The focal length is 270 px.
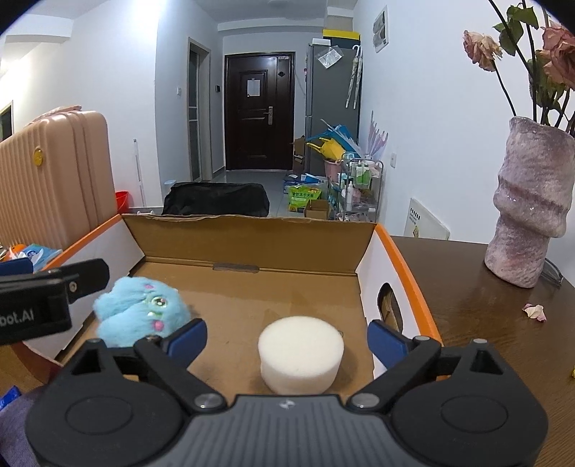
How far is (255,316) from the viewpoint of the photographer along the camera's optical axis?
255 mm

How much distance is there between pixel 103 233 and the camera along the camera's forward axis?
0.872 feet

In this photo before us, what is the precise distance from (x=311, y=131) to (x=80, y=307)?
2719 mm

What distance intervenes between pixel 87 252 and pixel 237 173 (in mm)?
4422

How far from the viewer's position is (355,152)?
6.437ft

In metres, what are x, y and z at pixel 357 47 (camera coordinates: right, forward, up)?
(0.704, 2.028, 2.163)

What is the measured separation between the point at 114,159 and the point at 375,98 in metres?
2.56

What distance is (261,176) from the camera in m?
4.17

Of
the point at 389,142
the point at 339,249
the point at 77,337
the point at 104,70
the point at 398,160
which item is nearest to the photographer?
the point at 77,337

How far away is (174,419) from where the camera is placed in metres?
0.05

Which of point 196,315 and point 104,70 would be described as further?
point 104,70

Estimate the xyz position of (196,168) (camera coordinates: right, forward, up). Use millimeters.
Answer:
(-1266, 3404, 1255)

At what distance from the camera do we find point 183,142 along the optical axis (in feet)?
9.12

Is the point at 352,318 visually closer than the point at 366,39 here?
Yes

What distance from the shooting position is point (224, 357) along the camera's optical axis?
21.1cm

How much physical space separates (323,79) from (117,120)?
6.958 ft

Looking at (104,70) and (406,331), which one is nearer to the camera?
(406,331)

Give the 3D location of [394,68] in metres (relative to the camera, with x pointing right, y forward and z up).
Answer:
(0.672, 1.273, 1.211)

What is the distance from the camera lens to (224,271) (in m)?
0.32

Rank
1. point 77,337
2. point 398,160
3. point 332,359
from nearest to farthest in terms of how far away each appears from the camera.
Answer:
point 332,359 → point 77,337 → point 398,160

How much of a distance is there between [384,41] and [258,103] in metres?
2.96

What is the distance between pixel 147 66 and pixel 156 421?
2859 mm

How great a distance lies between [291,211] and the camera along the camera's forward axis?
2.48m
